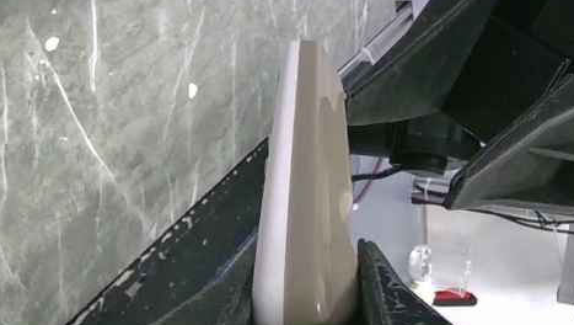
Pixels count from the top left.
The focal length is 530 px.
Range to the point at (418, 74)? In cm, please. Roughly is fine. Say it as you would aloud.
Twenty-one centimetres
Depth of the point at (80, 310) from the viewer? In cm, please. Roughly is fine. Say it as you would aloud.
Thirty centimetres
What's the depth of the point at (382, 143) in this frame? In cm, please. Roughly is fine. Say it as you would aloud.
Fifty-two centimetres
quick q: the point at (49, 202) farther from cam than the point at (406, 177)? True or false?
False
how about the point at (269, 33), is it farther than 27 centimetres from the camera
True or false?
True
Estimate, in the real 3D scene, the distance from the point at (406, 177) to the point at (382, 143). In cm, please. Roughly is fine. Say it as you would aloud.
Thirty-three centimetres
